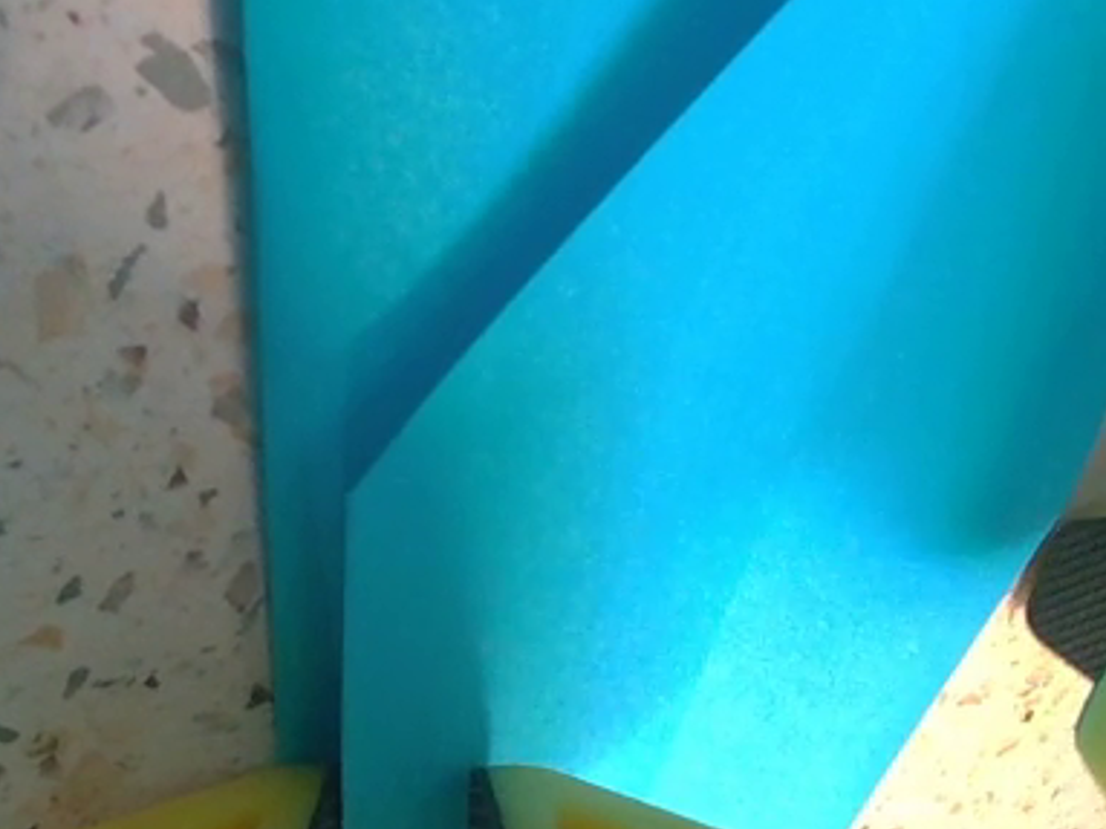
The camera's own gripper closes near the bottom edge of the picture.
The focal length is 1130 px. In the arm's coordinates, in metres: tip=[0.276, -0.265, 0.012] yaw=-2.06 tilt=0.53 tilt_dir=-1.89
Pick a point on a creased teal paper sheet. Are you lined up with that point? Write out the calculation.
Creased teal paper sheet: at (694, 218)
Going straight down, the gripper lands at: (405, 815)
Error right in the picture ≈ 0.024 m
Error up in the picture ≈ 0.048 m
Picture right, in the arm's axes = (cos(yaw), sin(yaw)) = (cos(-2.06), sin(-2.06)) = (-0.470, -0.883)
Picture up, in the arm's axes = (-sin(yaw), cos(yaw)) = (0.883, -0.470)
Move = error right × picture right + error up × picture up = 0.024 × (-0.470, -0.883) + 0.048 × (0.883, -0.470) = (0.031, -0.044) m
Target = tip + move = (0.276, -0.265) + (0.031, -0.044) = (0.307, -0.309) m
Length of the move = √(0.031² + (-0.044)²) = 0.054 m
Lined up (within 0.02 m)? 0.054 ≥ 0.02, so no
